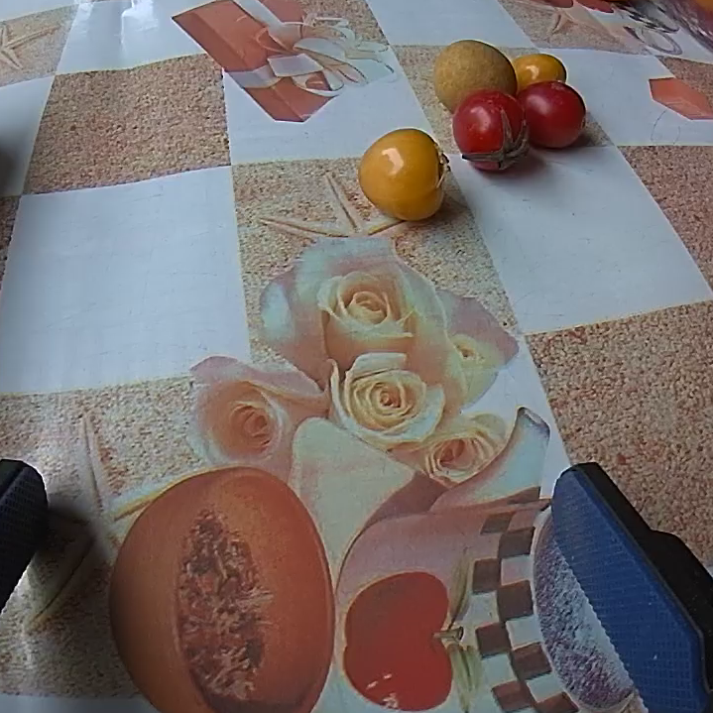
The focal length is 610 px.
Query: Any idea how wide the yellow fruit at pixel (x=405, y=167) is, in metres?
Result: 0.022
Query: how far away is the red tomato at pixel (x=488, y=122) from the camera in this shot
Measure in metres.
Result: 0.158
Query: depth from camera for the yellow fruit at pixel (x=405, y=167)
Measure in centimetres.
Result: 14.5
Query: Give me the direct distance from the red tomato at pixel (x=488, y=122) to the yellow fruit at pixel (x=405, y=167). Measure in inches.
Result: 1.3
